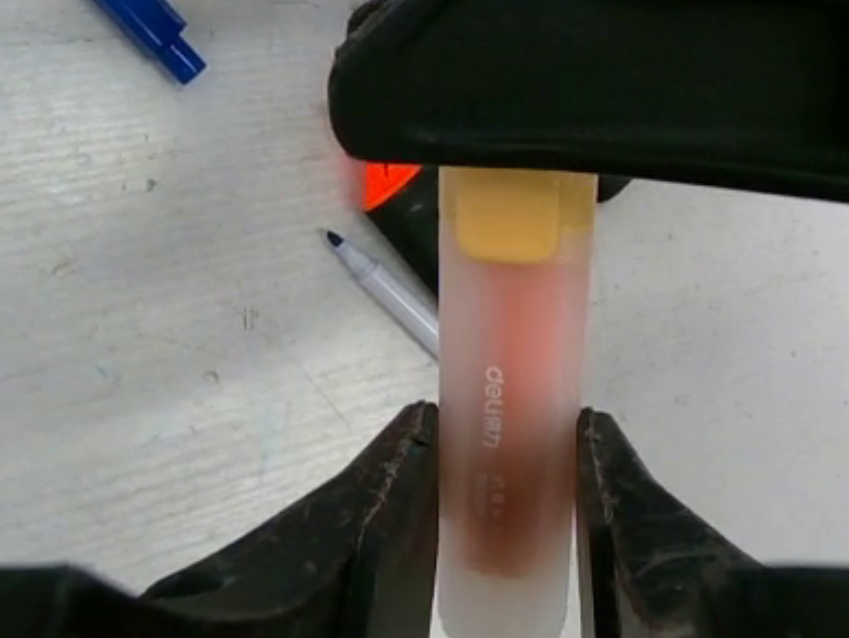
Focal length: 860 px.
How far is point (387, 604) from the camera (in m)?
0.096
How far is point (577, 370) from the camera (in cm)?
14.0
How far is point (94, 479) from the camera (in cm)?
23.2
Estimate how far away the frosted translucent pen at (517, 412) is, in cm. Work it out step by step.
Actual size ≈ 2.2 cm
Endpoints: (440, 412), (578, 413)
Size in the image = √((578 - 440)² + (413 - 412)²) = 138 px
Distance from the camera = focal length · actual size / size in the image = 860 · 2.2 / 138 = 13.7 cm
